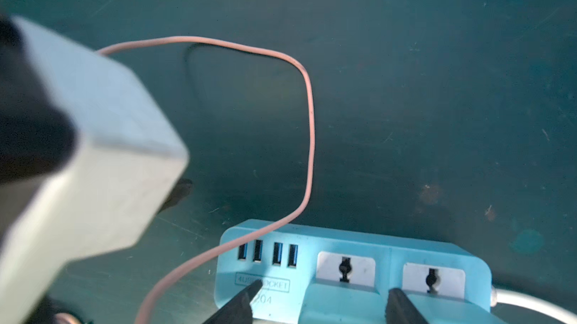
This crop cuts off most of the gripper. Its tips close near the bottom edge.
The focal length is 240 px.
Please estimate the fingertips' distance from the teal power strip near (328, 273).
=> 0.046 meters
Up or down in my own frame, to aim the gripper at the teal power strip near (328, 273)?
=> down
